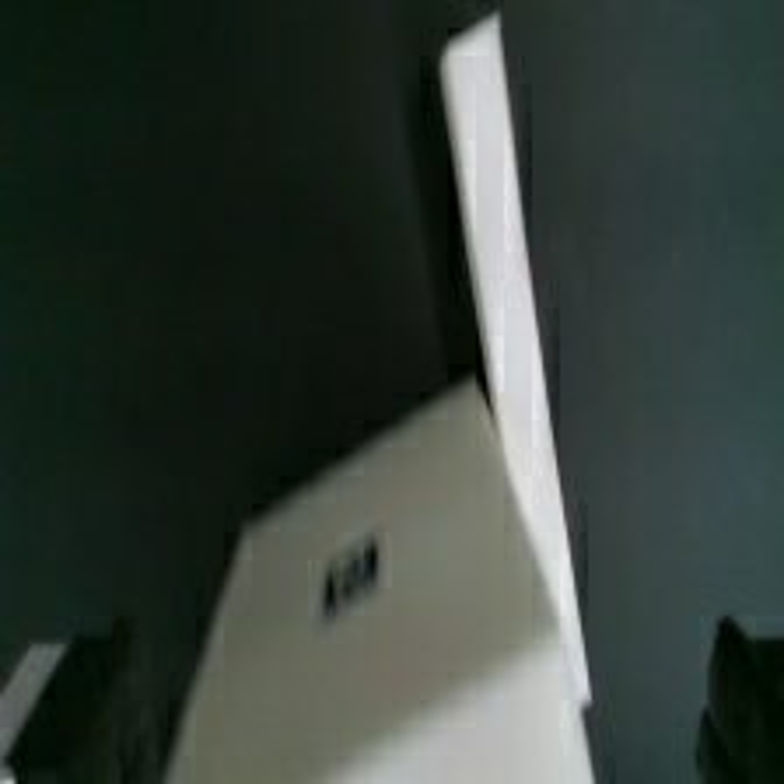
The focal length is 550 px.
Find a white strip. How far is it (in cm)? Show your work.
Position in the image: (470, 68)
Edge pixels: (487, 366), (539, 358)
Size in pixels = sqrt((539 - 487)^2 + (366 - 358)^2) = 53 px
True size ≈ 2.2 cm
Depth = focal length * true size / size in pixels = 550 * 2.2 / 53 = 22.8 cm
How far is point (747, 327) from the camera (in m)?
0.266
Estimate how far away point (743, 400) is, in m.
0.271
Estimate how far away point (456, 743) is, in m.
0.140
